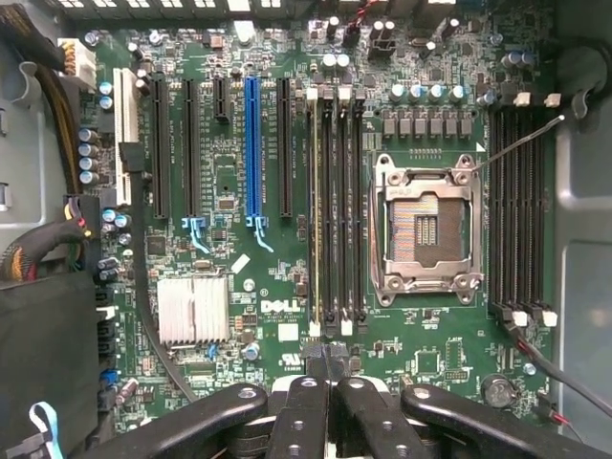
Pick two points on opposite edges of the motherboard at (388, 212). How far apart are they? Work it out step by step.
Real span ~ 30.6 cm
Edges: (103, 219), (552, 209)
Apparent span = sqrt((552 - 103)**2 + (219 - 209)**2) = 449 px
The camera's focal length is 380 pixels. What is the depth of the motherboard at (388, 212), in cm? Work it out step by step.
Distance = focal length * real span / apparent span = 380 * 30.6 / 449 = 25.9 cm
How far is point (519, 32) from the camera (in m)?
0.26
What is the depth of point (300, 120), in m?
0.25
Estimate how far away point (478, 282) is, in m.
0.26
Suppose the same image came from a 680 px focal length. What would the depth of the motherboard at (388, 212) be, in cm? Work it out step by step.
Distance = focal length * real span / apparent span = 680 * 30.6 / 449 = 46.3 cm
